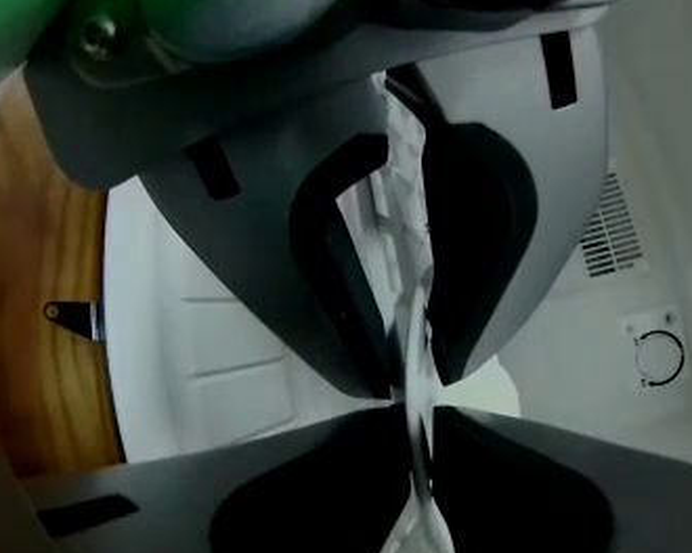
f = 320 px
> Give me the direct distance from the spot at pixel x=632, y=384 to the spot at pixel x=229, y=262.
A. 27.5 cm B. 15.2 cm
A
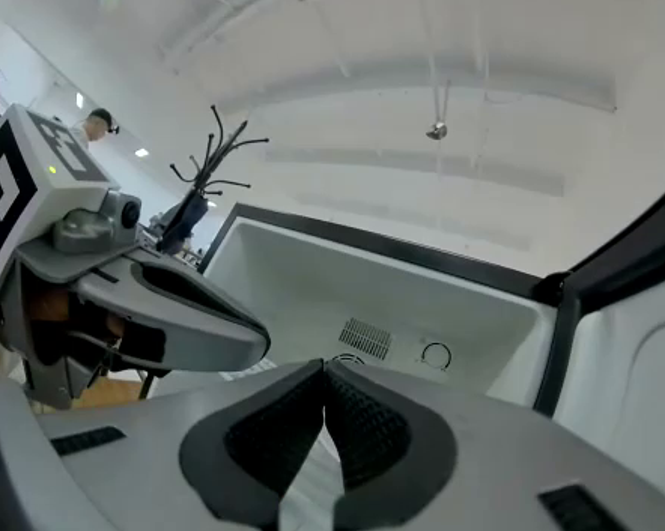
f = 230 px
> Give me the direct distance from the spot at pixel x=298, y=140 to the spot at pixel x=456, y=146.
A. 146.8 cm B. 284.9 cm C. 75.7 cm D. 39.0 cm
B
